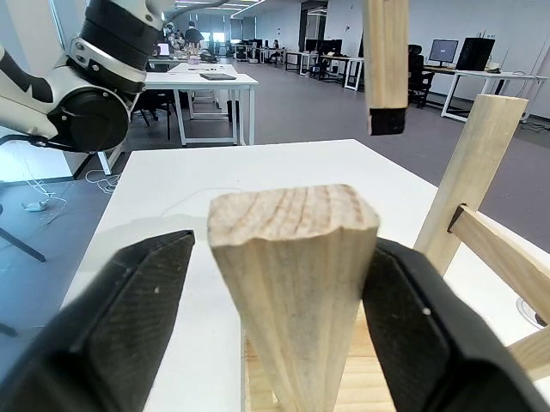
Find the distance between the surface at (44, 225) and the camera. Answer in cm.
The surface at (44, 225) sits about 151.8 cm away.
Quick check: how far is the surface at (343, 296) from the surface at (44, 225)? Answer in cm.
197.9 cm
Estimate the distance between the camera and the surface at (343, 296). Answer in cm.
It's 8.1 cm away.
What is the distance between the camera and the surface at (124, 351)? Answer in cm.
Somewhere near 6.0 cm.
Distance of the surface at (409, 197) from the lens? Answer in cm.
54.7 cm, roughly.
Depth to the surface at (196, 380), please. Answer in cm.
Its depth is about 23.1 cm.
Not the pixel distance, the real one: how far is the surface at (419, 288) from the surface at (124, 351)? Answer in cm.
~7.1 cm
